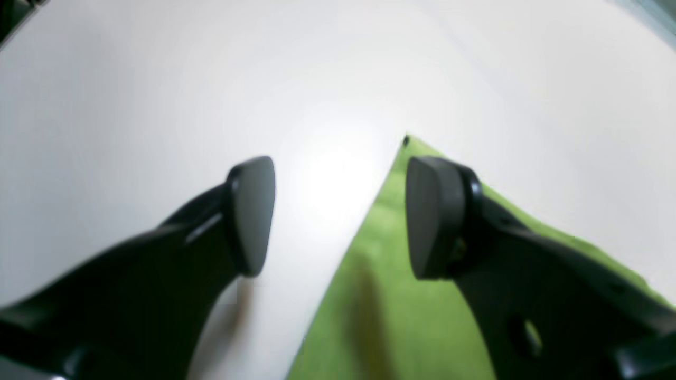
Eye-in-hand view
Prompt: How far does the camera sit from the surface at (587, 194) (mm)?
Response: 212 mm.

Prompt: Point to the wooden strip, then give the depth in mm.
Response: No wooden strip in this image.

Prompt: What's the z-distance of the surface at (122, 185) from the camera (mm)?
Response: 173 mm.

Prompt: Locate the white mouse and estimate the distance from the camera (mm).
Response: No white mouse in this image.

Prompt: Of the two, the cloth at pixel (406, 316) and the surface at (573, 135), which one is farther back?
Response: The surface at (573, 135).

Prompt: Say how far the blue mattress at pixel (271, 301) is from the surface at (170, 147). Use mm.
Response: No blue mattress in view.

